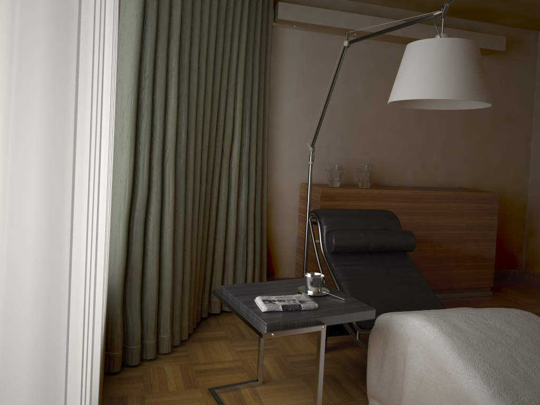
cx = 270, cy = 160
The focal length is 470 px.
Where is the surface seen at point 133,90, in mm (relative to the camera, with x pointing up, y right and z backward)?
(341, -670, -2281)

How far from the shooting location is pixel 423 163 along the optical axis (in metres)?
4.28

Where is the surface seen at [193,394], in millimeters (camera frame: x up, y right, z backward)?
(-1097, -360, -2182)

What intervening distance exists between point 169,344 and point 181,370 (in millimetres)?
193

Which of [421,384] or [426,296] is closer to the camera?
[421,384]

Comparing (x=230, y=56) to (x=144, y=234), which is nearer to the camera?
(x=144, y=234)

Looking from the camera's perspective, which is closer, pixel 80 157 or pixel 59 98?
pixel 59 98

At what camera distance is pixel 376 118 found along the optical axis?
13.5 feet

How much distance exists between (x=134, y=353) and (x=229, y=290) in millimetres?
713

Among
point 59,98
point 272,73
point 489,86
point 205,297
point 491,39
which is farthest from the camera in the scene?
point 489,86

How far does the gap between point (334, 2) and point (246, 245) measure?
2162mm

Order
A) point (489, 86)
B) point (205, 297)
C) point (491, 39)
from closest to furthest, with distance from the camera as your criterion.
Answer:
point (205, 297) → point (491, 39) → point (489, 86)

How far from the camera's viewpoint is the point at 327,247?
2.78 meters

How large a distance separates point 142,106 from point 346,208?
6.03ft

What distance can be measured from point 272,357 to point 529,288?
2.97 metres

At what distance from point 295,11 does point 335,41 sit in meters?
0.54

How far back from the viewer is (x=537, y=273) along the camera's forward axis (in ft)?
14.8

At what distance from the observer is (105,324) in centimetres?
211

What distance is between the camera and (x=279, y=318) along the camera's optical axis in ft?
5.88

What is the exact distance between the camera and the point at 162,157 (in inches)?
99.8

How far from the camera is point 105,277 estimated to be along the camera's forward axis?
5.50 ft

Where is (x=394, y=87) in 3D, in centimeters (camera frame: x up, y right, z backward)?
(33, 56, -211)

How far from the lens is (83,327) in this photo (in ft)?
1.68
